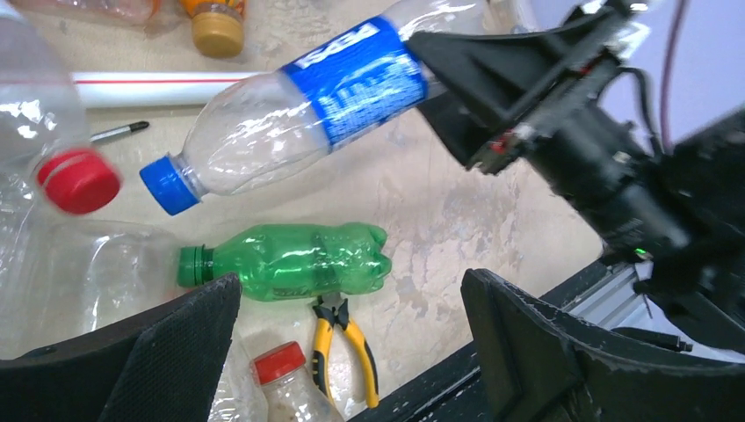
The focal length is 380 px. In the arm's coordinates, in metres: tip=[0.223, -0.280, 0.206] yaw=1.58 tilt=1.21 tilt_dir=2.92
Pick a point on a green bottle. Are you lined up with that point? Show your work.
Green bottle: pixel (296, 261)
Where the gripper would land, going straight down: (241, 305)
Gap right in the picture ≈ 0.024 m
Gap up in the picture ≈ 0.030 m
Picture right, in the arm's axes = (cos(yaw), sin(yaw)) = (cos(1.58), sin(1.58)) = (-0.009, 1.000)
Picture up, in the arm's axes = (-sin(yaw), cos(yaw)) = (-1.000, -0.009)
Move = gap right · picture right + gap up · picture up = 0.024 · (-0.009, 1.000) + 0.030 · (-1.000, -0.009) = (-0.030, 0.024) m
Goal = tip + move = (0.223, -0.280) + (-0.030, 0.024) = (0.193, -0.256) m
Distance to move = √((-0.030)² + 0.024²) = 0.038 m
Lined up (within 0.02 m)? 0.038 ≥ 0.02, so no
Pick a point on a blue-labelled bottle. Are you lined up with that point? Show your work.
Blue-labelled bottle: pixel (299, 110)
Where the gripper would land, going straight down: (241, 305)
Gap right in the picture ≈ -0.014 m (measured in the arm's xy plane; from this camera angle, the point appears right of the landing spot)
Gap up in the picture ≈ 0.094 m
Picture right, in the arm's axes = (cos(yaw), sin(yaw)) = (cos(1.58), sin(1.58)) = (-0.009, 1.000)
Picture up, in the arm's axes = (-sin(yaw), cos(yaw)) = (-1.000, -0.009)
Move = gap right · picture right + gap up · picture up = -0.014 · (-0.009, 1.000) + 0.094 · (-1.000, -0.009) = (-0.094, -0.015) m
Goal = tip + move = (0.223, -0.280) + (-0.094, -0.015) = (0.129, -0.295) m
Distance to move = √((-0.094)² + (-0.015)²) = 0.095 m
Lined up (within 0.02 m)? 0.095 ≥ 0.02, so no
